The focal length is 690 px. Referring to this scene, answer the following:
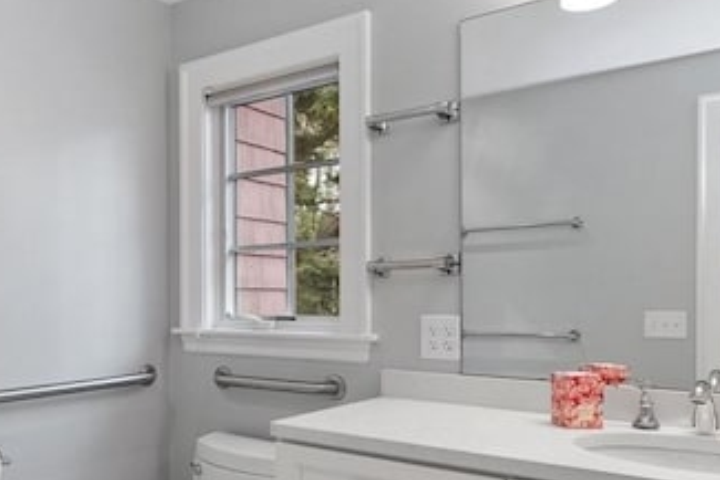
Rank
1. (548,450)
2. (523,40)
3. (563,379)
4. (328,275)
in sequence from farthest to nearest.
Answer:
(328,275) → (523,40) → (563,379) → (548,450)

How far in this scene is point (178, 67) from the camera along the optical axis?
8.12 feet

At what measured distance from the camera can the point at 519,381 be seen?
1.78m

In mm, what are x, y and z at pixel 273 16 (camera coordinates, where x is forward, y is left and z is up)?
(2275, 287, 704)

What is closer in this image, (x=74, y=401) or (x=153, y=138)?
(x=74, y=401)

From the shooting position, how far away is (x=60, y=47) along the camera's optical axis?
6.85ft

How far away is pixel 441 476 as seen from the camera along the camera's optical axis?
1293 millimetres

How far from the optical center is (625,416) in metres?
1.65

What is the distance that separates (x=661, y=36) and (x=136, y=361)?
1.74m

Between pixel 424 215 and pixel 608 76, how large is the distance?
0.54 m

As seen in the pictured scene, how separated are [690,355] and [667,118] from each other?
1.72ft

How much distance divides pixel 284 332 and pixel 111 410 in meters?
0.64

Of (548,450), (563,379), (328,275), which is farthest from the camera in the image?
(328,275)

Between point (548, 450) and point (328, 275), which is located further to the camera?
point (328, 275)

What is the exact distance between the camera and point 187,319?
92.3 inches

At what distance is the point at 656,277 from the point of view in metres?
1.66

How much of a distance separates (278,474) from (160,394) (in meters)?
1.01

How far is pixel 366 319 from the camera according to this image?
2.01 m

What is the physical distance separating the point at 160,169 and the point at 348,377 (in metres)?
1.03

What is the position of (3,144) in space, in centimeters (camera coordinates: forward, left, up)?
(188, 102, 27)

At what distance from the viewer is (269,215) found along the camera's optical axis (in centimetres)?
245

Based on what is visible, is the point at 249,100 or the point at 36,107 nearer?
the point at 36,107

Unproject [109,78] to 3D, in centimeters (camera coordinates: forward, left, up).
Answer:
(225, 83, 53)
